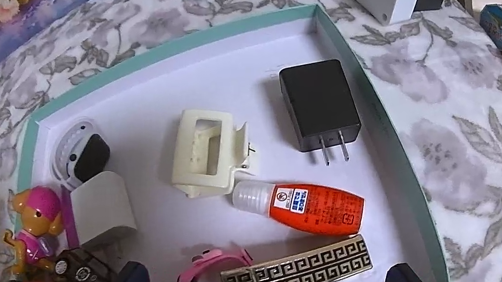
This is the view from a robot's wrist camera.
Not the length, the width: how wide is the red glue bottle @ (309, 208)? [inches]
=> My estimate is 1.0in.
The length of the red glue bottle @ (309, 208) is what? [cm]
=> 7.6cm.
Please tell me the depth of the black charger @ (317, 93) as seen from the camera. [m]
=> That's 0.168m.
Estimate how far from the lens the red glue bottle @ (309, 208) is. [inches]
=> It's roughly 6.0in from the lens.
